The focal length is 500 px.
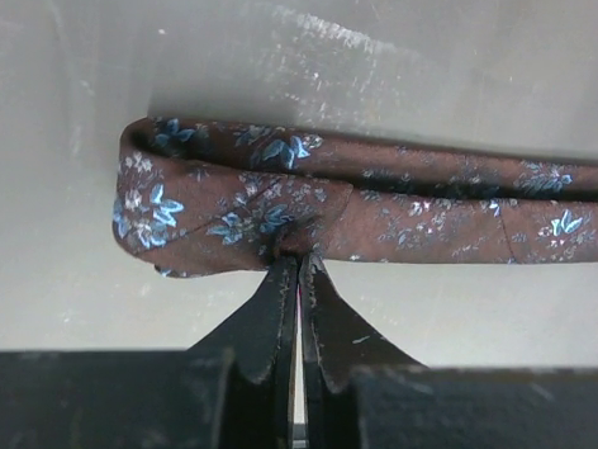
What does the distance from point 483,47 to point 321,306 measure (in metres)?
0.12

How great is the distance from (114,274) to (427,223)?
11.6cm

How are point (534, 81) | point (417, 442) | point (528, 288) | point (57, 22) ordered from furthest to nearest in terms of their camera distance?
point (528, 288)
point (534, 81)
point (57, 22)
point (417, 442)

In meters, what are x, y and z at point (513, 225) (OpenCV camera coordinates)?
(0.087, 0.000, 0.200)

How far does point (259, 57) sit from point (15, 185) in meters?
0.09

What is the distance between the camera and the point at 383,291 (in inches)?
8.66

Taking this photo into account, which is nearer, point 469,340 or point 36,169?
point 36,169

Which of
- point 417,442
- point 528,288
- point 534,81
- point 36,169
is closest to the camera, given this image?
point 417,442

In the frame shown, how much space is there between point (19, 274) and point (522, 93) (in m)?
0.19

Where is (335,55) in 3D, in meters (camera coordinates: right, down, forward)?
(0.012, -0.054, 0.155)

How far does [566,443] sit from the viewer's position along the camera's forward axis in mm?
31

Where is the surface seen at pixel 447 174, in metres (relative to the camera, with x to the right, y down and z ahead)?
(0.057, -0.019, 0.188)

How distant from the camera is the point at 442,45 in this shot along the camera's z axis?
163 millimetres

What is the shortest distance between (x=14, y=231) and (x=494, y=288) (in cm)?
20.5

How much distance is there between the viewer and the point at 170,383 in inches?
1.32

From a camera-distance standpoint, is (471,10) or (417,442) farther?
(471,10)

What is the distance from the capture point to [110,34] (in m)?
0.14

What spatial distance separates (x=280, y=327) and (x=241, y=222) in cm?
5.9

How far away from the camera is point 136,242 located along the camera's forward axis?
0.14 metres

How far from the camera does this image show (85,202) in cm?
16.0

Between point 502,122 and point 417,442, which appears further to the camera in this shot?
point 502,122

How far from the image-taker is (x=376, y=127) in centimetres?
17.4

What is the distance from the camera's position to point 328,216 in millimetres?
160
